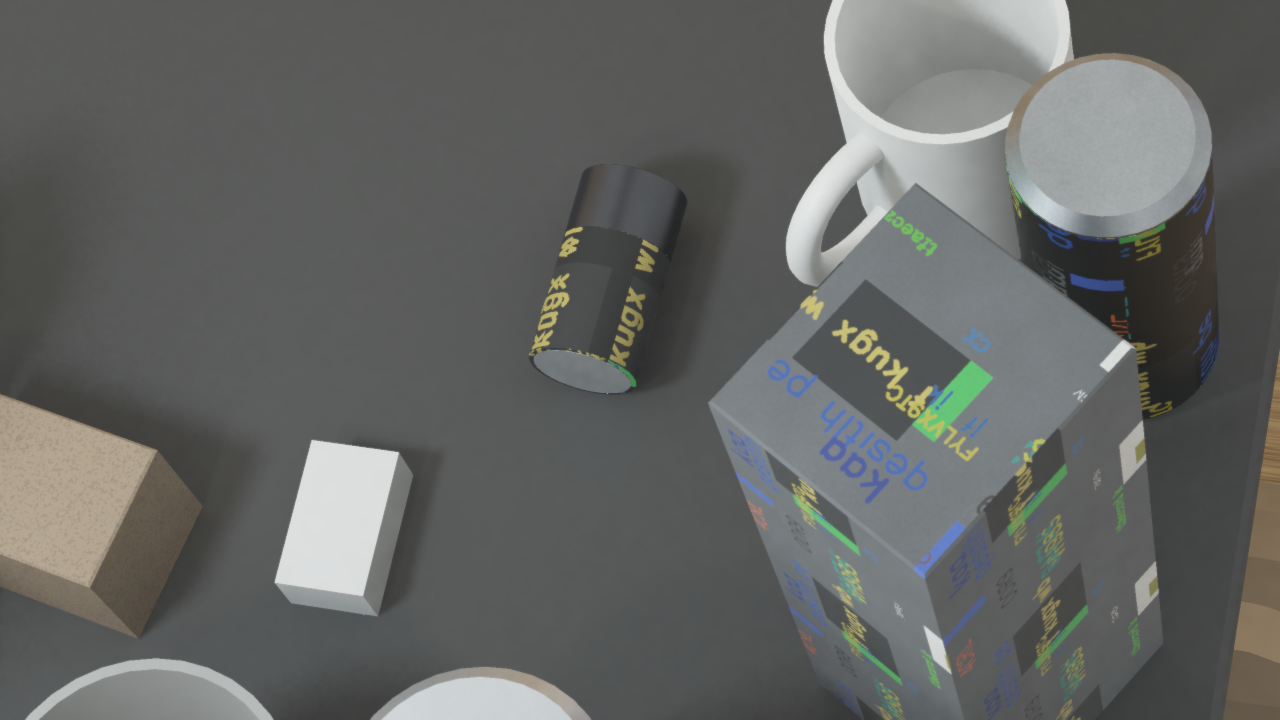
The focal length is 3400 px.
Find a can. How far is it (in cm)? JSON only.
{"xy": [1123, 210], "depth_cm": 86.6}
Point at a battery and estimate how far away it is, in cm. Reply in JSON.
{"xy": [608, 279], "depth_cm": 99.6}
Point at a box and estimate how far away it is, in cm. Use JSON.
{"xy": [951, 481], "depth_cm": 76.1}
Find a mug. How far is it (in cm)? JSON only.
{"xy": [926, 92], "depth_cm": 103.5}
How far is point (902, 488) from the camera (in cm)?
76.2
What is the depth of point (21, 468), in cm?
98.7
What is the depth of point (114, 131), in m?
1.083
